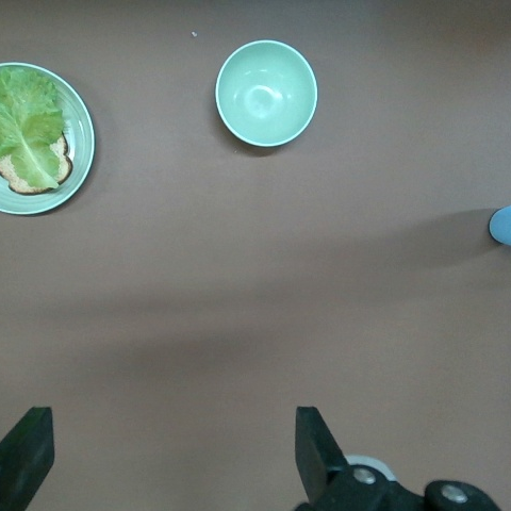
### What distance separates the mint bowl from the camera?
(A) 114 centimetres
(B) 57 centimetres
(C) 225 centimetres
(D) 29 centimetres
(B)

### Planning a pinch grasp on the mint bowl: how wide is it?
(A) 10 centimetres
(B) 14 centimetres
(B)

